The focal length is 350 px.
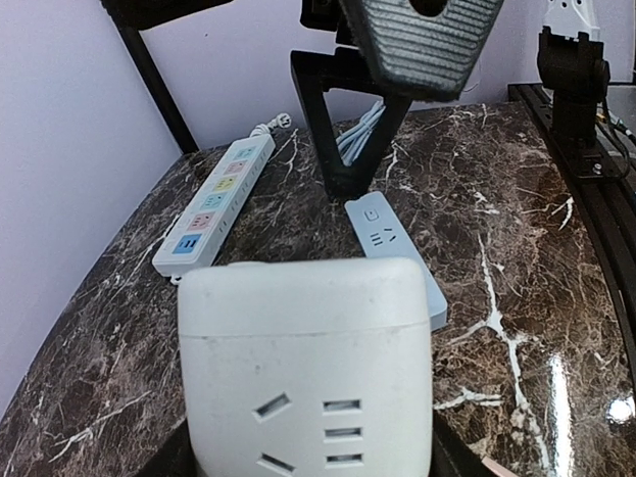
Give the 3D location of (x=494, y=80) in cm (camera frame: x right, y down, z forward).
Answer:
(33.1, -29.4, 55.2)

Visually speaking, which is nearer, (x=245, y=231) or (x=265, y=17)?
(x=245, y=231)

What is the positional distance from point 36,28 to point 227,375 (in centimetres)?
72.1

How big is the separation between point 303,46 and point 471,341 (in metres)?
0.58

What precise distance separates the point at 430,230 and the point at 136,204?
586 millimetres

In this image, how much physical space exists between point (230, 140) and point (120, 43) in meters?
0.35

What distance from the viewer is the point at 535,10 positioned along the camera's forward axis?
441mm

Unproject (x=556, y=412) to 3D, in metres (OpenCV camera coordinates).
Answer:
(0.168, 0.120, 0.185)

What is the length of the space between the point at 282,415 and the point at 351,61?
0.515ft

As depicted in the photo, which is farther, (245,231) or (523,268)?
(245,231)

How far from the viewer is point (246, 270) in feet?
0.23

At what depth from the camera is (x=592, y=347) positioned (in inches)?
8.06

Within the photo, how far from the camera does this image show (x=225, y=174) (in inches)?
20.56

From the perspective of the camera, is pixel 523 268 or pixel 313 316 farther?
pixel 523 268

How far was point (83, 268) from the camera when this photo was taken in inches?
20.68

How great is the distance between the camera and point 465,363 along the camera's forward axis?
0.785 feet

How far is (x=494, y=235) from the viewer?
0.32m

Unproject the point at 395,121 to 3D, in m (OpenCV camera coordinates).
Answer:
(0.036, -0.055, 0.155)

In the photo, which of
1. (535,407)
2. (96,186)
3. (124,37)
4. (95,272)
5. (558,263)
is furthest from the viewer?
(124,37)

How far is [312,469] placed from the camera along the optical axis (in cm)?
6.3

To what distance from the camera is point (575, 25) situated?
0.26 m

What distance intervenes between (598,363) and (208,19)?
2.589 ft

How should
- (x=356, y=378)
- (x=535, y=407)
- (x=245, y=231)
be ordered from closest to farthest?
(x=356, y=378) < (x=535, y=407) < (x=245, y=231)
